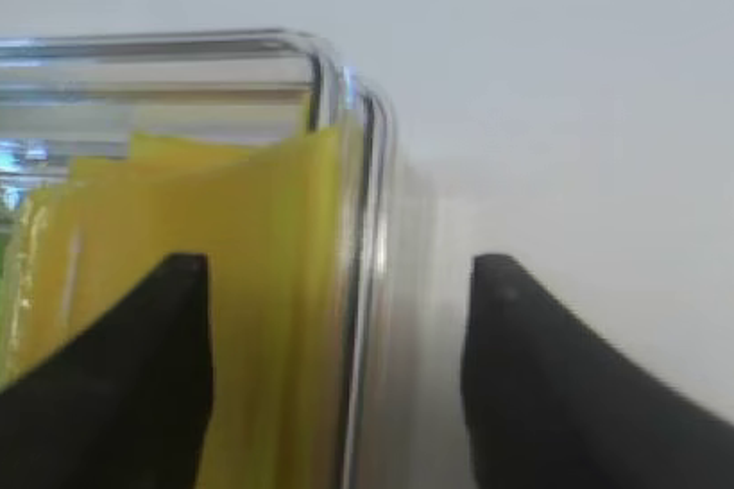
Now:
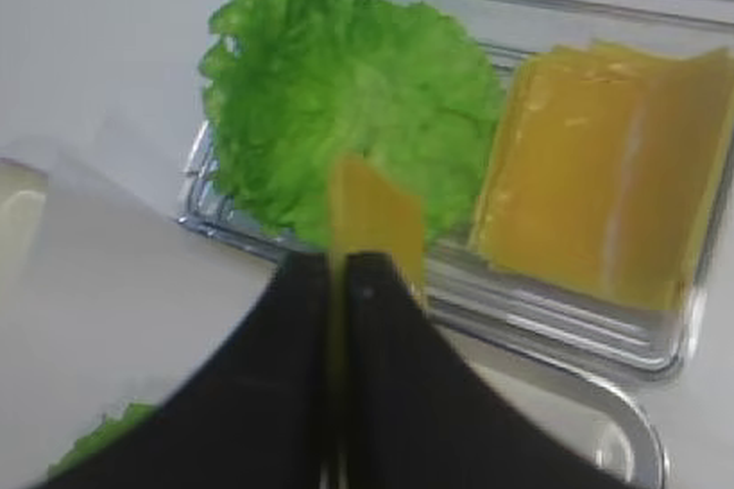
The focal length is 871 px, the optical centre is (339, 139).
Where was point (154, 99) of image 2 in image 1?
out of view
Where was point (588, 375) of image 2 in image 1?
out of view
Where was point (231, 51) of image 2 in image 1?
out of view
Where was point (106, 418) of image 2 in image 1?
out of view
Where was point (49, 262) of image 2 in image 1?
out of view
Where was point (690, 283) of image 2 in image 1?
out of view
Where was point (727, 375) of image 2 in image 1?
out of view
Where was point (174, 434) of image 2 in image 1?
on the gripper
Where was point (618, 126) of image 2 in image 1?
hidden
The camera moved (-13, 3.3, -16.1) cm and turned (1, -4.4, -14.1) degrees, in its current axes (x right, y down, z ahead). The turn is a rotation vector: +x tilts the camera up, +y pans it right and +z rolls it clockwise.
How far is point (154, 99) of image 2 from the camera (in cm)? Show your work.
Same point in image 1: out of view, so can't triangulate
Depth ≈ 45.6 cm
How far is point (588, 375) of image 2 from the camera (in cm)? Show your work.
Same point in image 1: out of view, so can't triangulate
Depth ≈ 31.6 cm
